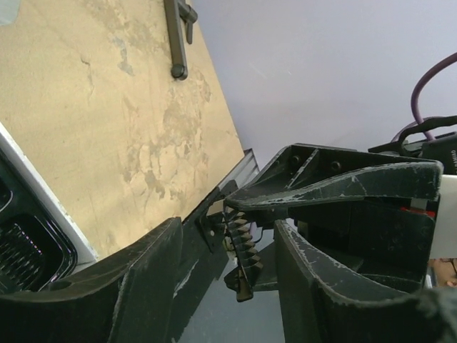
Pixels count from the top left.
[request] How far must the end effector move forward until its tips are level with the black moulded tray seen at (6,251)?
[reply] 1.8 cm
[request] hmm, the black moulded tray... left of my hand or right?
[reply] Left
